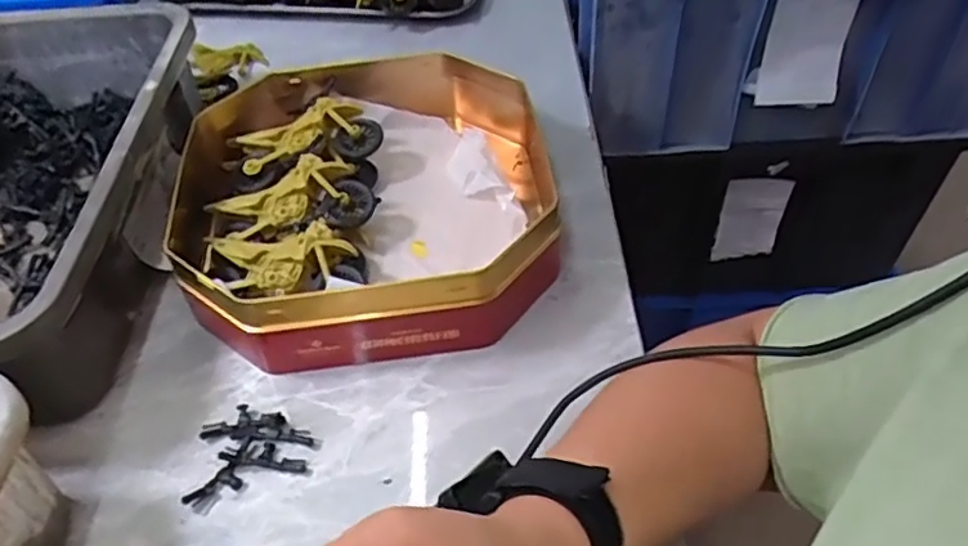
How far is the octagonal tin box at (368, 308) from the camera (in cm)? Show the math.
Opposite edges: (168, 214), (559, 214)
Real size ≈ 28.6 cm
Apparent size = 559 - 168 = 391 px
Focal length ≈ 740 px
Distance from the camera = focal length × real size / apparent size = 740 × 28.6 / 391 = 54.1 cm
